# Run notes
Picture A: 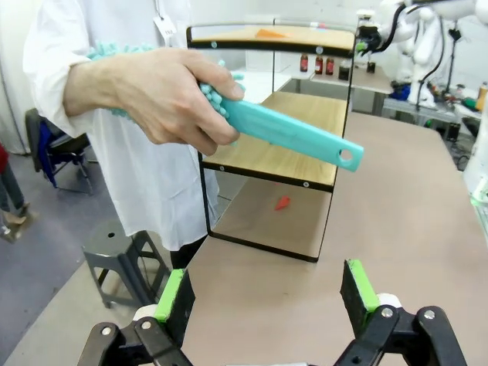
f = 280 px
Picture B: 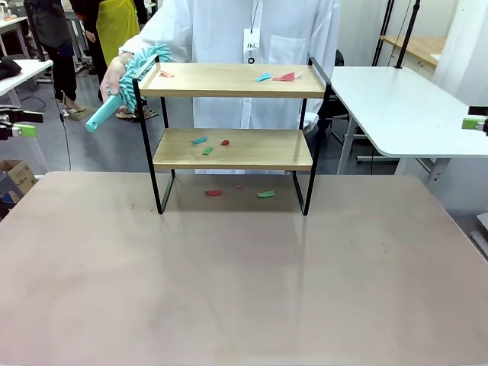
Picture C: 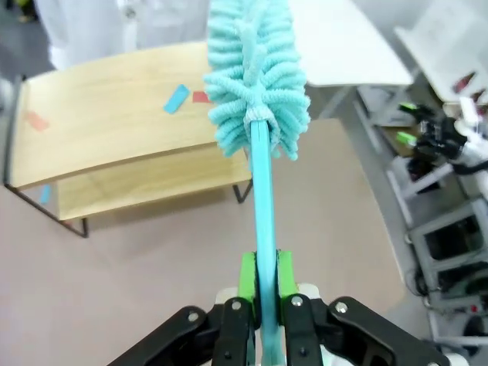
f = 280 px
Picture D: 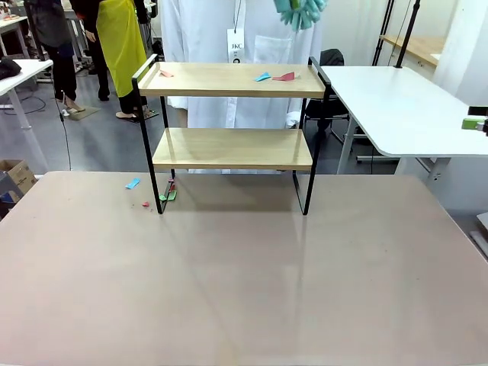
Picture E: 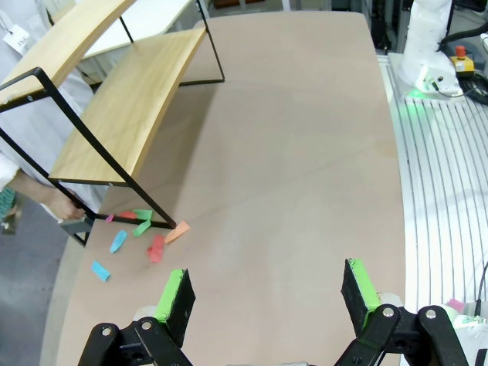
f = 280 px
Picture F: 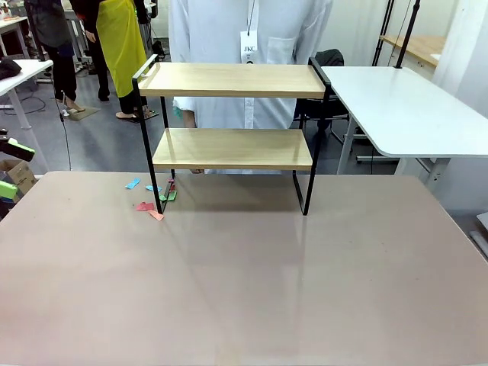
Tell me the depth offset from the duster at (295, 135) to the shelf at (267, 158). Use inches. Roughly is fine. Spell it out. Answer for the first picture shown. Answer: Seven inches
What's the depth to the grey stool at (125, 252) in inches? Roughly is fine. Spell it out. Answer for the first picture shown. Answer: Forty-one inches
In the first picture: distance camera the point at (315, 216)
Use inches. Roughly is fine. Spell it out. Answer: Twenty-two inches
